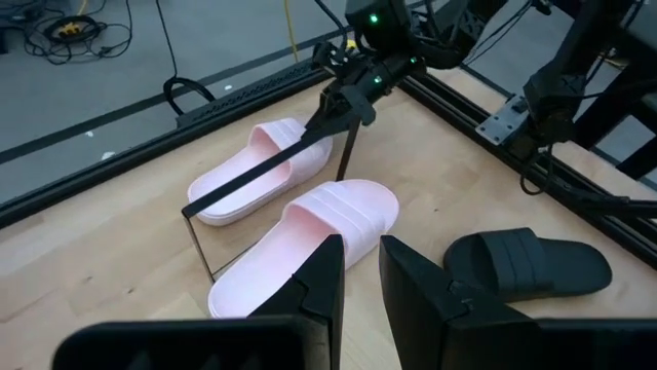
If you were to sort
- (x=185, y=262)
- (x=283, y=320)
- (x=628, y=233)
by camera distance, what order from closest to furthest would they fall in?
(x=283, y=320) < (x=185, y=262) < (x=628, y=233)

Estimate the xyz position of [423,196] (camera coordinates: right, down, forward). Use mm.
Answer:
(147, 13, 531)

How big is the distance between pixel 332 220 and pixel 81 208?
1.093 feet

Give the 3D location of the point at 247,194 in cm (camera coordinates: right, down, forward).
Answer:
(-11.3, 0.8, 45.1)

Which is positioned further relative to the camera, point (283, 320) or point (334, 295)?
point (334, 295)

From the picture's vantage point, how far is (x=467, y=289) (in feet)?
0.227

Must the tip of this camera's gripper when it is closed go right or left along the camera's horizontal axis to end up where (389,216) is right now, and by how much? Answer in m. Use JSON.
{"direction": "right", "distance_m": 0.061}

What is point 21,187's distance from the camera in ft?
4.400

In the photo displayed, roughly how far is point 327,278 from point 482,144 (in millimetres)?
628

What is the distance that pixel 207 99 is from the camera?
59.79 inches

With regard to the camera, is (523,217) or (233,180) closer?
(233,180)

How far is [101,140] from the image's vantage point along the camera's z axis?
5.057 ft

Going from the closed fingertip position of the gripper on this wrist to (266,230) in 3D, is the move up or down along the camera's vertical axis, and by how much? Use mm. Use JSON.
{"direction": "down", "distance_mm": 38}

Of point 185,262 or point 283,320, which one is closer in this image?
point 283,320

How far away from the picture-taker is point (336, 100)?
0.421 metres

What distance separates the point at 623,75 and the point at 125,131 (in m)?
1.863

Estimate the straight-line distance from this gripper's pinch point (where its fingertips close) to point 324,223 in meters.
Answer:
0.242

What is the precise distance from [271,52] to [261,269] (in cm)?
211.2

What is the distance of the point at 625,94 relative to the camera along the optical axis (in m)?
0.738

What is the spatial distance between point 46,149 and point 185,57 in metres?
0.917

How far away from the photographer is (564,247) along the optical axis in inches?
18.61

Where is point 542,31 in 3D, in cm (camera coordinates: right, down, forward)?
(188.3, -139.8, 292.7)

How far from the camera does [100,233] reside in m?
0.410

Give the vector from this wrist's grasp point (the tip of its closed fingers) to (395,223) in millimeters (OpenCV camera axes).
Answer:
(85, 33, 381)

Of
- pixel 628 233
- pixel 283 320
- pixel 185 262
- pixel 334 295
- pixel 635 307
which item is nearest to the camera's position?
pixel 283 320

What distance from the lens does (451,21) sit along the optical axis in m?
0.424

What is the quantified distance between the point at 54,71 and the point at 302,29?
5.036 ft
